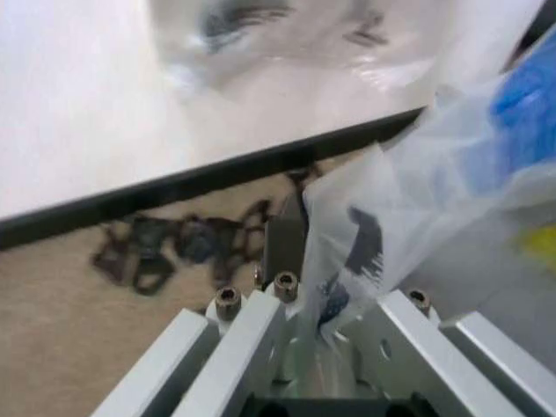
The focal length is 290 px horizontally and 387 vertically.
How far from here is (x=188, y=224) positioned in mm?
471

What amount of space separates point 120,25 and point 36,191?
0.232 meters

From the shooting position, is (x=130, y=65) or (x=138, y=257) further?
(x=138, y=257)

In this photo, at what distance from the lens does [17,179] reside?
0.375m

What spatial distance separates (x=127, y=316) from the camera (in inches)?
16.05

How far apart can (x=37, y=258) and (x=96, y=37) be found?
293mm

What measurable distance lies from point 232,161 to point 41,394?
0.347 meters

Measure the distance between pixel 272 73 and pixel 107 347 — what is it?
0.363m

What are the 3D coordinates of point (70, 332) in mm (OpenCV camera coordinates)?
(-287, 129, 391)

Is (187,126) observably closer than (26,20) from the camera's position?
No

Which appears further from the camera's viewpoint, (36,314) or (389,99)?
(389,99)

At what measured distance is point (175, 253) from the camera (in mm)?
451

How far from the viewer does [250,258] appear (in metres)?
0.455

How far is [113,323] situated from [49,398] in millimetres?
92

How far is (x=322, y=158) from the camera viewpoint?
1.780 feet

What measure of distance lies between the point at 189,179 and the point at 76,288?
0.667 ft

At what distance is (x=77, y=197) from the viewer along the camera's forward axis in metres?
0.426

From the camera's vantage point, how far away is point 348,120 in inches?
20.28

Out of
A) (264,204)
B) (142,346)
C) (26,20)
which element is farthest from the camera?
(264,204)

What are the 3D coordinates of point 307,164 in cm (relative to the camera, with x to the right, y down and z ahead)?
(5.5, -6.2, 53.6)

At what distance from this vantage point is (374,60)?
0.345 metres

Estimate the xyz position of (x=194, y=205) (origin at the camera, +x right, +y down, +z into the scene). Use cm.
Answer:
(-14.2, -0.4, 49.0)

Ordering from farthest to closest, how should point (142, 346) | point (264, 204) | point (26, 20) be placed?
1. point (264, 204)
2. point (142, 346)
3. point (26, 20)
